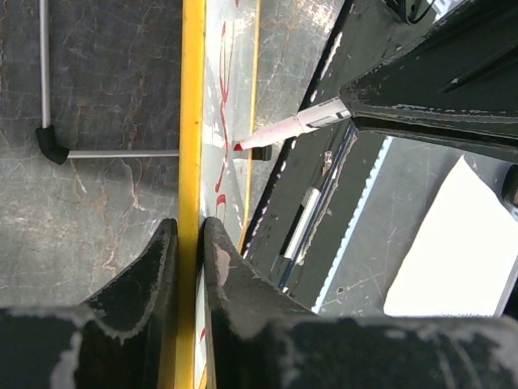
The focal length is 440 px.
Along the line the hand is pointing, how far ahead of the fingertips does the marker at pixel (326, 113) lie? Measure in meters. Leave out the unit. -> 0.055
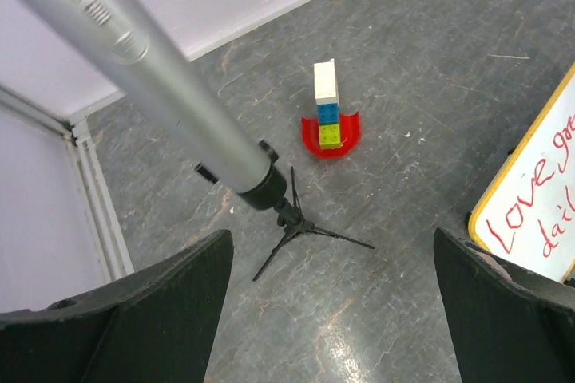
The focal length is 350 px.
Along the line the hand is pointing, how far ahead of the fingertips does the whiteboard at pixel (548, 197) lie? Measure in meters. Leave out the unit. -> 0.176
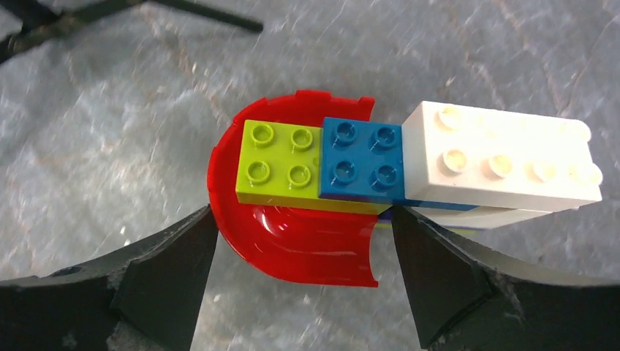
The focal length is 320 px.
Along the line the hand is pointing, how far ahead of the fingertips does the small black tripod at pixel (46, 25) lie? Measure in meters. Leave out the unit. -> 0.072
